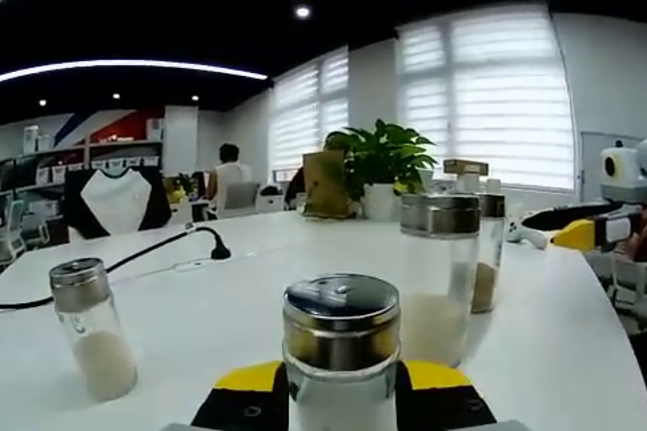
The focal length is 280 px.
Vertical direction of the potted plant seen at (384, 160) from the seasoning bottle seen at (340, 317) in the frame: up
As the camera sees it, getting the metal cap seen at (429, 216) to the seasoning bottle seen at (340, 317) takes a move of 0.050 meters left, 0.037 meters down and 0.073 meters back.
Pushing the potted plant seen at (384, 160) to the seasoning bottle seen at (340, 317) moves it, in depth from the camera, closer
